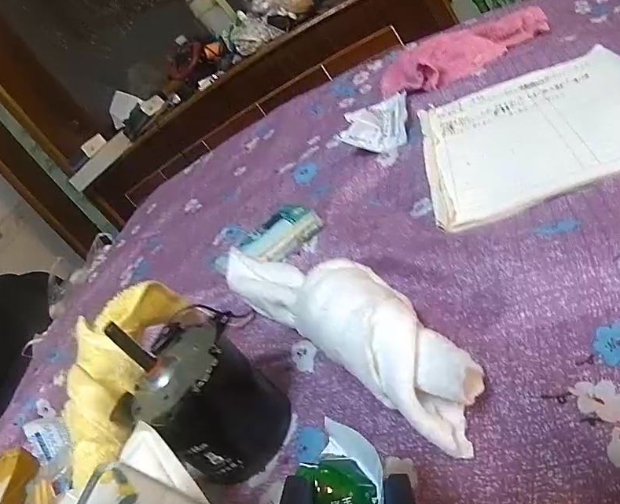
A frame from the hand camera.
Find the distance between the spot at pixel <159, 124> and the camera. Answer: Somewhere near 136.5 cm.
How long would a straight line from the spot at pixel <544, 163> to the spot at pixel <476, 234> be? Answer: Somewhere around 6.9 cm.
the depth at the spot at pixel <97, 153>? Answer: 144.8 cm.
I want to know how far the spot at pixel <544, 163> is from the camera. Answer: The depth is 25.6 cm.
